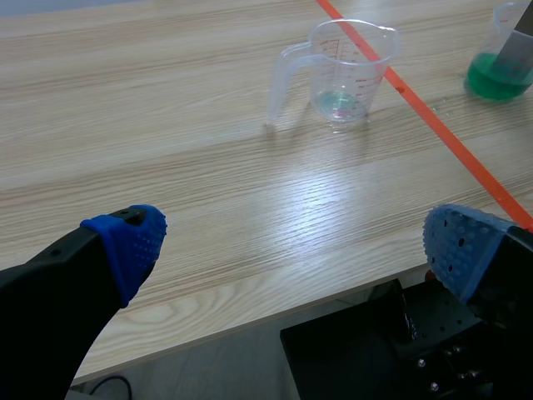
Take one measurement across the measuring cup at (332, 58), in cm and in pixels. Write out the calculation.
True span ≈ 11.1 cm
Endpoints: (331, 120), (334, 20)
Apparent span = sqrt((334 - 331)^2 + (120 - 20)^2) = 100 px
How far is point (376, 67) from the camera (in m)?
0.325
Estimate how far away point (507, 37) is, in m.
0.368
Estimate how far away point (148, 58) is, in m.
0.469
